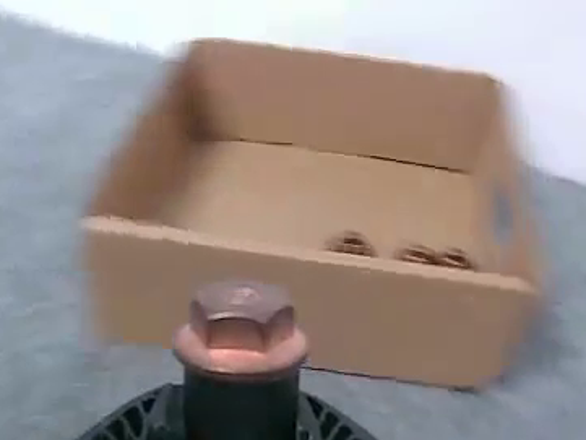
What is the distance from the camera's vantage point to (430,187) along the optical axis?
18.04 inches

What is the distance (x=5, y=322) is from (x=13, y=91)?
21.5 centimetres

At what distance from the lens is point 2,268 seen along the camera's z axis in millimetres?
370

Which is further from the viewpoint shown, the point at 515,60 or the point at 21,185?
the point at 515,60

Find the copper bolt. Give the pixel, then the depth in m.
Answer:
(241,328), 0.111 m

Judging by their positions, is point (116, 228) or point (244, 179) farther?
point (244, 179)

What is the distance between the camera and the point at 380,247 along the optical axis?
409 mm

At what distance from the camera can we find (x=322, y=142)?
1.574 feet

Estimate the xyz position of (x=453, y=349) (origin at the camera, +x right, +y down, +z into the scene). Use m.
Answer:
(0.071, 0.057, 0.320)

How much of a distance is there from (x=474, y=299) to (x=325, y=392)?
81 mm

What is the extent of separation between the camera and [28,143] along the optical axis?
455mm

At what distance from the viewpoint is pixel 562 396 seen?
33.9 cm

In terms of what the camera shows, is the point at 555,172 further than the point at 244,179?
Yes

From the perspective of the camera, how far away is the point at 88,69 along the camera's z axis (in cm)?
53.7

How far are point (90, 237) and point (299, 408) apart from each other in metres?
0.207

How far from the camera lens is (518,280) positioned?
296 mm

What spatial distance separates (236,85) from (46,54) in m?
0.171

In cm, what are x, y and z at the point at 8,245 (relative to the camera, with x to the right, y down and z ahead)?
(-14.9, 1.4, 38.3)
